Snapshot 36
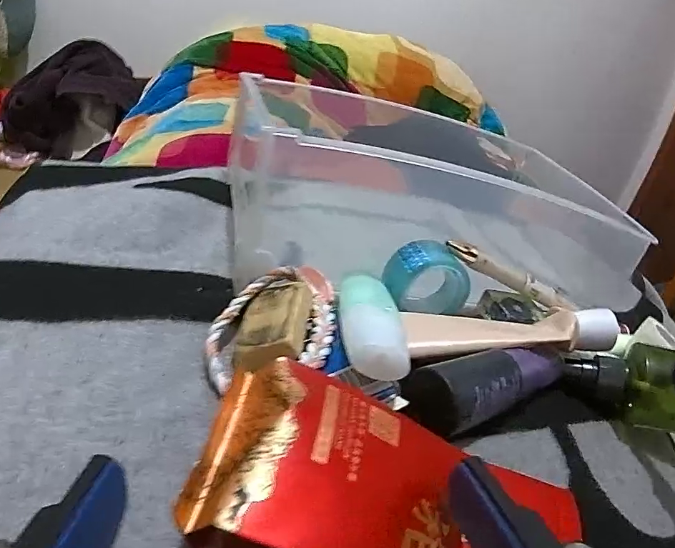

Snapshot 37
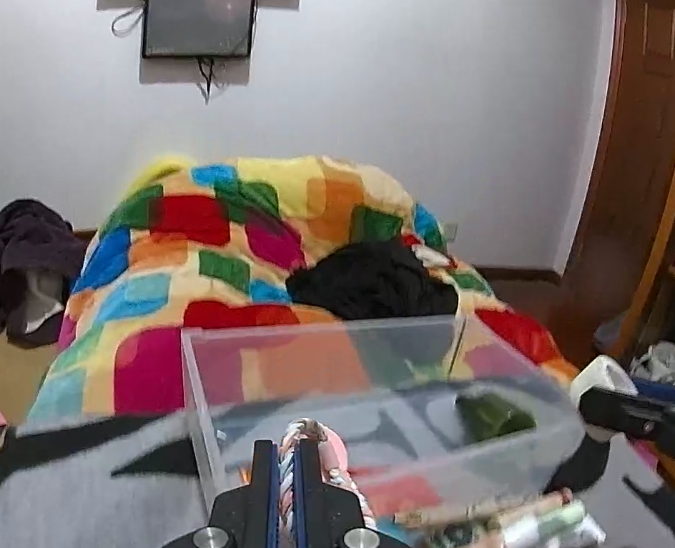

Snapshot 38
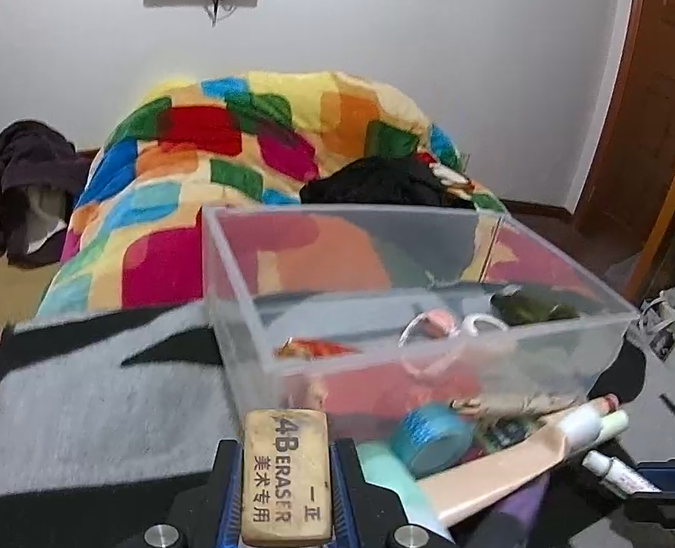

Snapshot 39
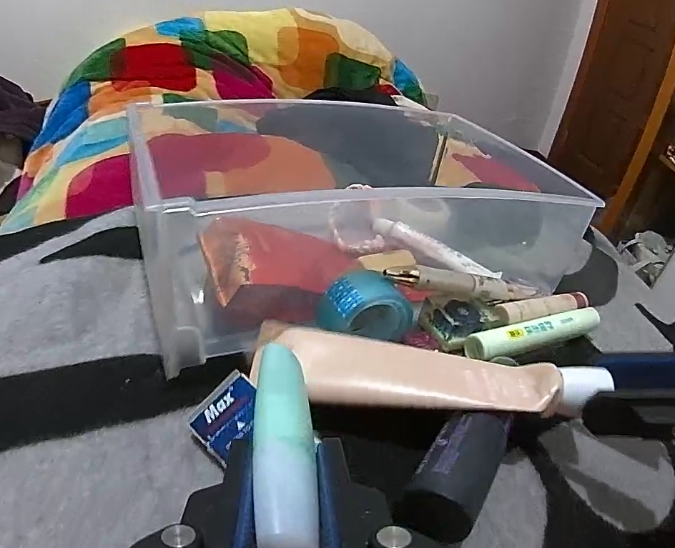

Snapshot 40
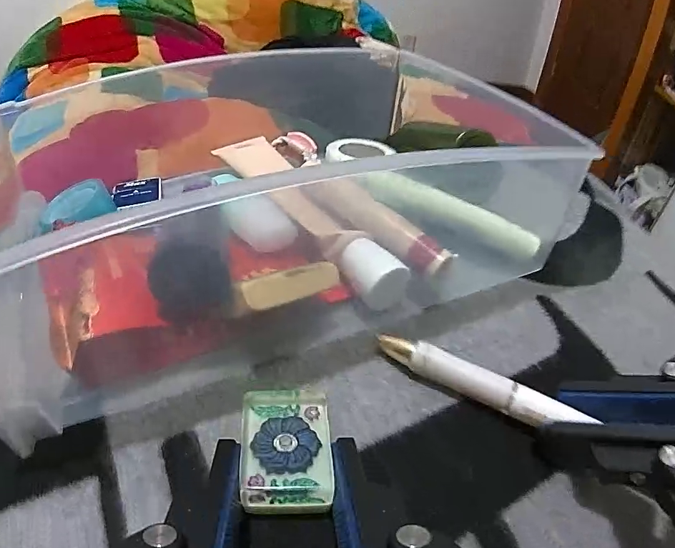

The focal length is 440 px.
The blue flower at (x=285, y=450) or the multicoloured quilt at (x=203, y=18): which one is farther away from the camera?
Probably the multicoloured quilt.

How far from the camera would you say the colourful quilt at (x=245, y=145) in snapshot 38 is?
0.795m or so.

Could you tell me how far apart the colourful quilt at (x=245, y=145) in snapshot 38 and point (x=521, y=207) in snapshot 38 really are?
That's roughly 2.010m.

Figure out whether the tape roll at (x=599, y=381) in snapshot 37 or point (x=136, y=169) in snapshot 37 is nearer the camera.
The tape roll at (x=599, y=381) in snapshot 37 is closer.

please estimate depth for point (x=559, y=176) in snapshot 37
Somewhere near 2.259m.

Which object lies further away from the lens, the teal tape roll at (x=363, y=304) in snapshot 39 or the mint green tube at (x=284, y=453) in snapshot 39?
The teal tape roll is farther.

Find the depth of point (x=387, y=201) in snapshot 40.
About 0.128m.

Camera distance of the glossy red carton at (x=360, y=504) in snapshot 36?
Its depth is about 0.095m.

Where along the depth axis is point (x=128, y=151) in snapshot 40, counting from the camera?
It's roughly 0.225m from the lens.

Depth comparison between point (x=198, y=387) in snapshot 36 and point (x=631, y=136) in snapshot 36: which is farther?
The farther one is point (x=631, y=136) in snapshot 36.

